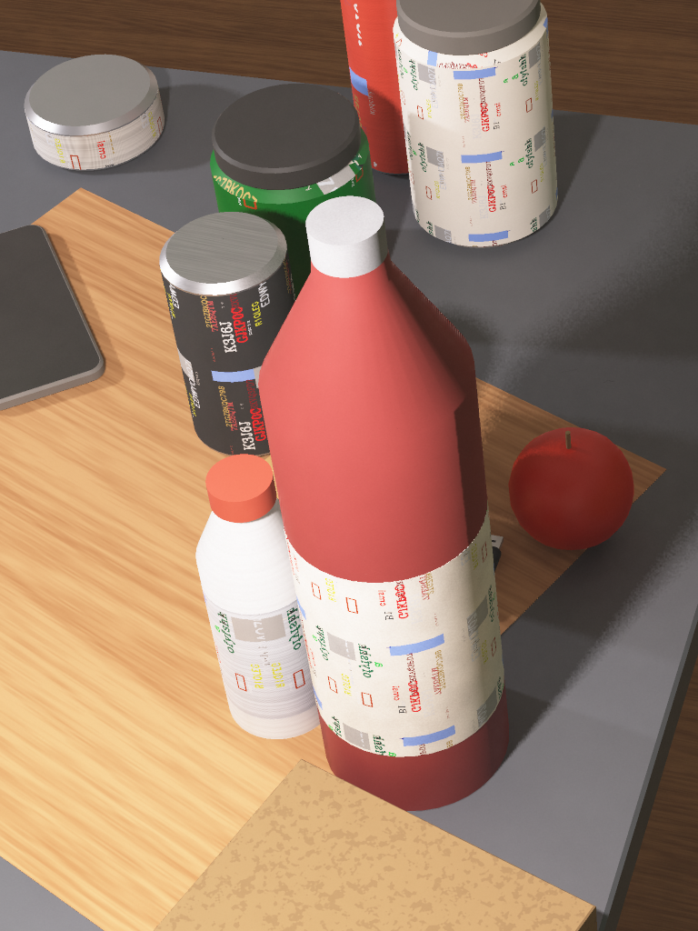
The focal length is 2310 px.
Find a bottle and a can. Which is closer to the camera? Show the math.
Bottle: at (254, 602), depth: about 103.8 cm
Can: at (94, 113), depth: about 143.3 cm
Comparison: 103.8 < 143.3
Answer: bottle
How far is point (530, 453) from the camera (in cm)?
115.1
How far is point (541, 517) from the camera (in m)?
1.141
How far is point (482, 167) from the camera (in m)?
1.305
